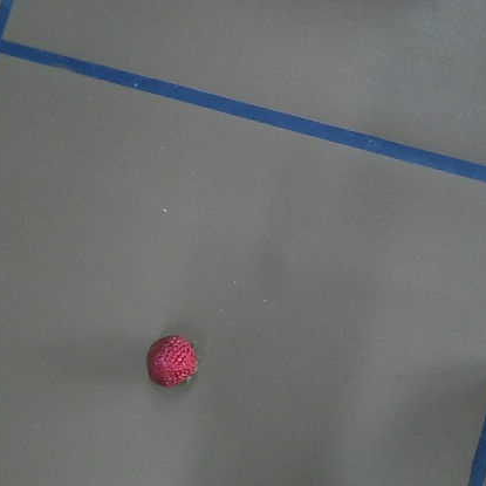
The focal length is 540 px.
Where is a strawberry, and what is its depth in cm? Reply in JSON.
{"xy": [170, 360], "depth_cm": 33.0}
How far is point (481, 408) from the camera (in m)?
0.333
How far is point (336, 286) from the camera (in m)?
0.347
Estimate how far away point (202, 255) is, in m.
0.358
